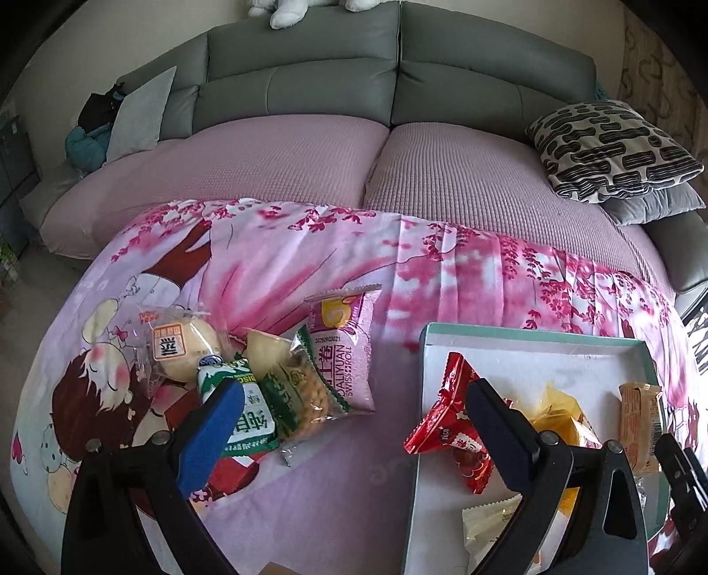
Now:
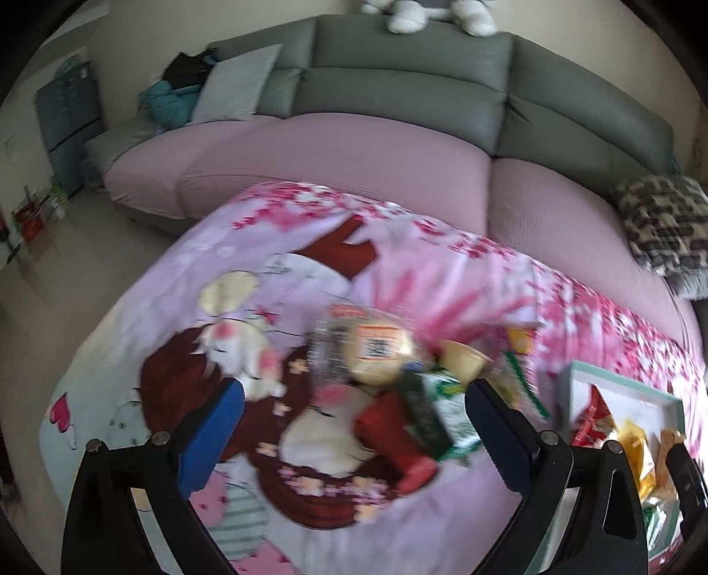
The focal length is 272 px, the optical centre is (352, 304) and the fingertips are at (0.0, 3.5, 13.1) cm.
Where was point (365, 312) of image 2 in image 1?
[158, 314]
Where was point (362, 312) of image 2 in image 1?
[156, 315]
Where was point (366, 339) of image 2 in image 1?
[160, 340]
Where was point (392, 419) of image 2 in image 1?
[182, 415]
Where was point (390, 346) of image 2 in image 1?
[178, 343]
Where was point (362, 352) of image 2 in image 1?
[158, 352]
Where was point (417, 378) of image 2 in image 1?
[198, 372]
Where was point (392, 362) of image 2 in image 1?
[187, 358]
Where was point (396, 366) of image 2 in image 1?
[193, 361]
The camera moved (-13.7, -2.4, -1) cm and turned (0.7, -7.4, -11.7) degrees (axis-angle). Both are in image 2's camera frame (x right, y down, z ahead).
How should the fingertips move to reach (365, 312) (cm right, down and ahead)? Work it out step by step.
Match in image 1: (158, 314)
Lens distortion: too large to triangulate
Estimated depth ≈ 20.5 cm
Right of the camera = (x - centre x) · depth / focal length = (365 - 352) · 20.5 / 272 = 1.0 cm
Down from the camera = (y - centre y) · depth / focal length = (312 - 304) · 20.5 / 272 = 0.6 cm
From the fingertips = (right, down, depth) - fingertips = (1.0, 0.6, 20.5) - (0.0, 3.5, 13.1) = (1.0, -2.9, 7.4) cm
Between the fingers? no
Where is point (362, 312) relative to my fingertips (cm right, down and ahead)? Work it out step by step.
Match in image 1: (156, 315)
Lens distortion: too large to triangulate
Estimated depth ≈ 20.4 cm
Right of the camera = (x - centre x) · depth / focal length = (362 - 352) · 20.4 / 272 = 0.8 cm
Down from the camera = (y - centre y) · depth / focal length = (312 - 304) · 20.4 / 272 = 0.6 cm
From the fingertips = (right, down, depth) - fingertips = (0.8, 0.6, 20.4) - (0.0, 3.5, 13.1) = (0.8, -2.9, 7.3) cm
Between the fingers? no
